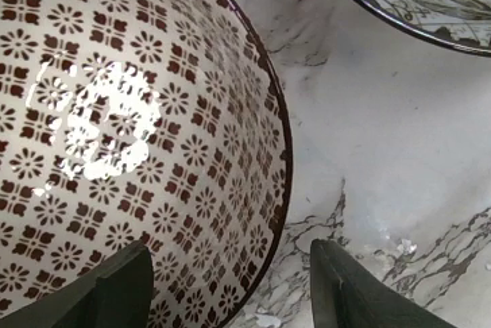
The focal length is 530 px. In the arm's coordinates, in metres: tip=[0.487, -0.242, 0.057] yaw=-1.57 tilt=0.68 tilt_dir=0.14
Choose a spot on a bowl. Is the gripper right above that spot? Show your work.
Bowl: at (49, 92)
Going straight down, the gripper lands at: (230, 252)
Offset right in the picture ≈ -0.063 m
Offset up in the picture ≈ 0.044 m
Picture right, in the arm's axes = (cos(yaw), sin(yaw)) = (cos(-1.57), sin(-1.57)) = (0.001, -1.000)
Picture up, in the arm's axes = (-sin(yaw), cos(yaw)) = (1.000, 0.001)
Move = offset right × picture right + offset up × picture up = -0.063 × (0.001, -1.000) + 0.044 × (1.000, 0.001) = (0.044, 0.063) m
Target = tip + move = (0.487, -0.242) + (0.044, 0.063) = (0.531, -0.179) m
Length of the move = √(0.044² + 0.063²) = 0.077 m
Lined up (within 0.02 m)? 0.077 ≥ 0.02, so no
